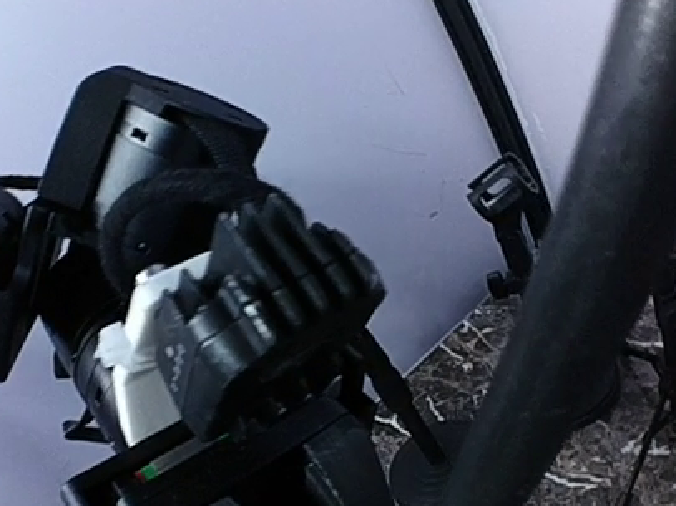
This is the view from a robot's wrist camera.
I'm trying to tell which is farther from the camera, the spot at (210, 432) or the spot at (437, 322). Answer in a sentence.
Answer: For the spot at (210, 432) versus the spot at (437, 322), the deeper object is the spot at (437, 322).
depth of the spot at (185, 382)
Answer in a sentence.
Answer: In this image, the depth of the spot at (185, 382) is roughly 97 mm.
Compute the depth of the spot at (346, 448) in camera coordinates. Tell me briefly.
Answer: The depth at the spot at (346, 448) is 151 mm.
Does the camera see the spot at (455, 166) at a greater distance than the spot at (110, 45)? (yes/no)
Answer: Yes.
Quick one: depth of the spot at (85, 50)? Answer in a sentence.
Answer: The spot at (85, 50) lies at roughly 475 mm from the camera.
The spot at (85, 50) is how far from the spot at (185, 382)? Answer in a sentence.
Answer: The actual distance between the spot at (185, 382) and the spot at (85, 50) is close to 481 mm.
